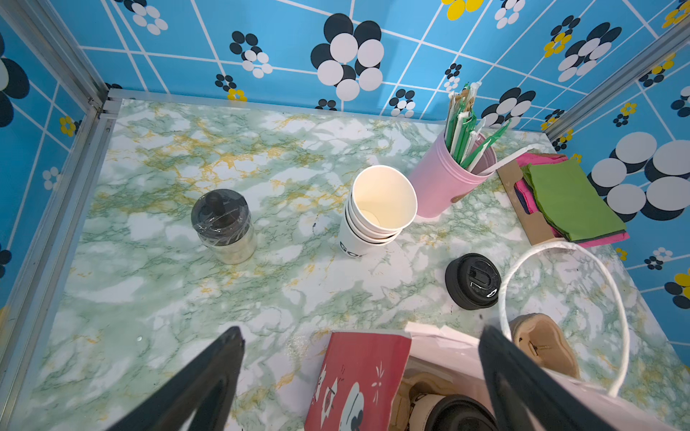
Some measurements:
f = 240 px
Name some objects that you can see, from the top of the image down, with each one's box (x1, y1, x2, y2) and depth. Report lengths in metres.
- pink cup: [409, 133, 497, 218]; 0.424 m
- green napkin: [522, 159, 626, 242]; 0.584 m
- cardboard napkin holder: [497, 160, 564, 246]; 0.545 m
- white paper cup: [350, 165, 417, 233]; 0.359 m
- black plastic lid: [191, 189, 251, 245]; 0.286 m
- white paper cup: [345, 198, 396, 242]; 0.307 m
- white paper cup: [337, 212, 399, 258]; 0.365 m
- black plastic lid: [445, 253, 501, 310]; 0.417 m
- white paper cup: [408, 394, 446, 431]; 0.294 m

